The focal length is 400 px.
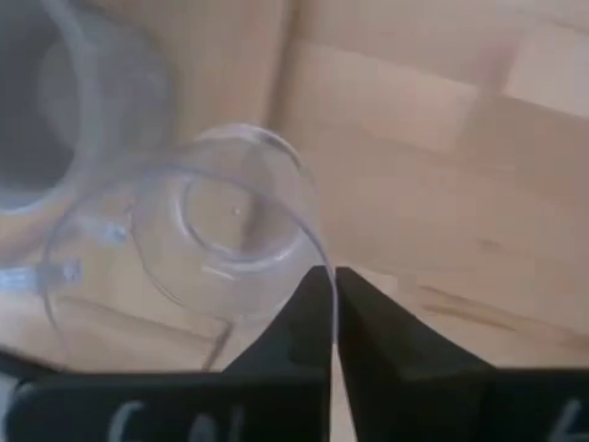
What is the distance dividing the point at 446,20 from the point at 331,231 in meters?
0.155

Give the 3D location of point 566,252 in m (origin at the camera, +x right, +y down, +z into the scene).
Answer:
(0.186, 0.021, 0.269)

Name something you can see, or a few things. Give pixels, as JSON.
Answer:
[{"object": "tiny clear glass", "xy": [215, 227]}]

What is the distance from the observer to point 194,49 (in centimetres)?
23.4

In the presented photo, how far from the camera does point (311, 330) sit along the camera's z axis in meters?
0.069

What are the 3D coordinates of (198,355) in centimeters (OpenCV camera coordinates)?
(-7.0, 9.8, 29.3)

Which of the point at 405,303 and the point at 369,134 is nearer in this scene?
the point at 369,134

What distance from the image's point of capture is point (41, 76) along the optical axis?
25.4 cm

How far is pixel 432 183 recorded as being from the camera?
273 millimetres

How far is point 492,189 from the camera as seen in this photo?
0.876 ft

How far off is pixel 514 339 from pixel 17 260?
371 mm

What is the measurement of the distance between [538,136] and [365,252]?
136mm

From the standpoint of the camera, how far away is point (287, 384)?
0.035m

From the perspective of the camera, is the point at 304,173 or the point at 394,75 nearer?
the point at 394,75

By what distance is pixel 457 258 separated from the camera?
283 millimetres

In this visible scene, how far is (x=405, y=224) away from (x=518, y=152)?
8.6cm

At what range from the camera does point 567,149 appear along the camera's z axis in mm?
253

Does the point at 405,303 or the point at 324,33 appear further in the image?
the point at 405,303
